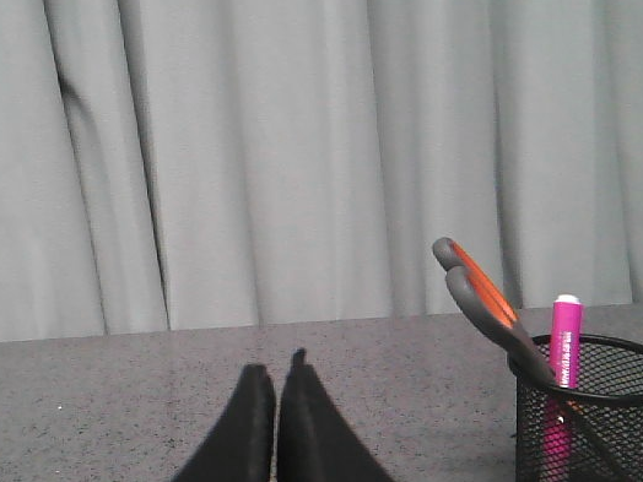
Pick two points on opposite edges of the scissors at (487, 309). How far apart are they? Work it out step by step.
Physical size ≈ 9.8 cm
Opposite edges: (434, 244), (549, 384)
Size in the image = √((549 - 434)² + (384 - 244)²) = 181 px
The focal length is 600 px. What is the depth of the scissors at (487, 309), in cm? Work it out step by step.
Distance from the camera = focal length · physical size / size in the image = 600 · 9.8 / 181 = 32.5 cm
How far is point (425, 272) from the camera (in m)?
0.723
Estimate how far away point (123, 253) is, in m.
0.686
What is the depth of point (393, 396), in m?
0.520
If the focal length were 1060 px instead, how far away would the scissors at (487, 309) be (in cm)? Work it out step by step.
Distance from the camera = focal length · physical size / size in the image = 1060 · 9.8 / 181 = 57.4 cm
